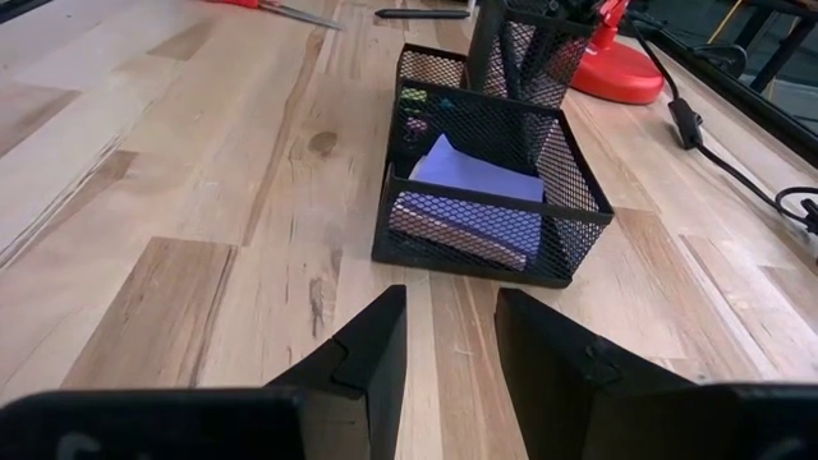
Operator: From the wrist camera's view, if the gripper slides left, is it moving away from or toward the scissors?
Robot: Toward.
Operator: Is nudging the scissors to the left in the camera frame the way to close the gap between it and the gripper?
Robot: No.
